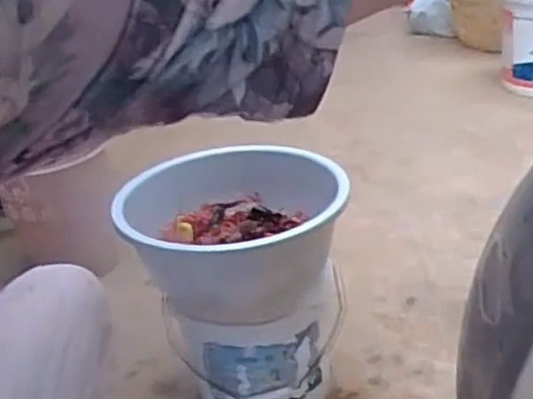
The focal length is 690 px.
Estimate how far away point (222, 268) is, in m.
0.927
